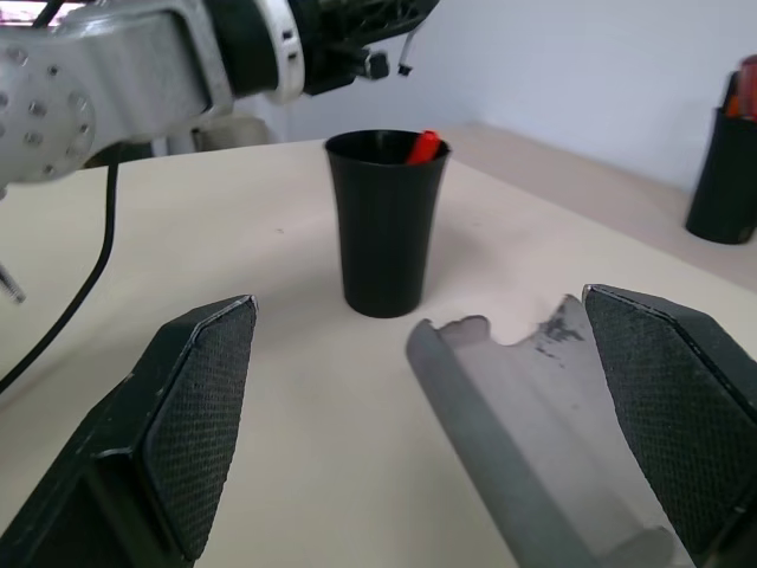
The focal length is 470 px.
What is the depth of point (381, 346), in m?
0.290
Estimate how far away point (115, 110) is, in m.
0.187
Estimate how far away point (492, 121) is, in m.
0.772
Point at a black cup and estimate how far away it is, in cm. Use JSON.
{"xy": [729, 153], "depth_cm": 41.5}
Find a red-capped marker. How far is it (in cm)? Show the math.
Position in the image: (427, 144)
Edge pixels: (419, 163), (433, 132)
Size in pixels = √((433 − 419)² + (163 − 132)²) = 34 px
True size ≈ 1.8 cm
Distance = focal length × true size ÷ size in pixels = 470 × 1.8 ÷ 34 = 24.9 cm
